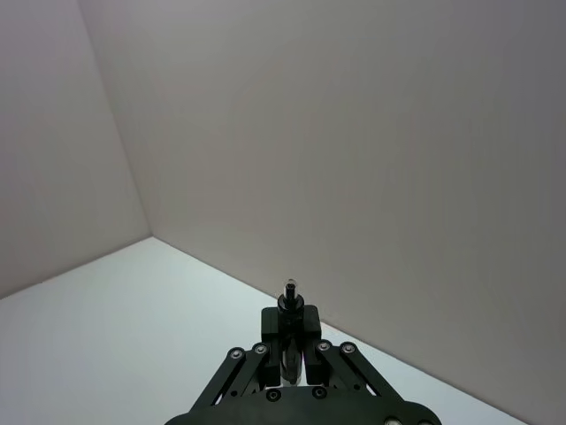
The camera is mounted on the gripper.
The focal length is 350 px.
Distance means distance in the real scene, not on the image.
Input: How far is the spot at pixel 516,107 away from the spot at pixel 511,87?
Output: roughly 16 mm
Input: How far is the spot at pixel 163,212 away from the spot at pixel 58,201?
Output: roughly 237 mm
Input: How far is the spot at pixel 357,82 away from the spot at pixel 103,107?
Output: roughly 714 mm
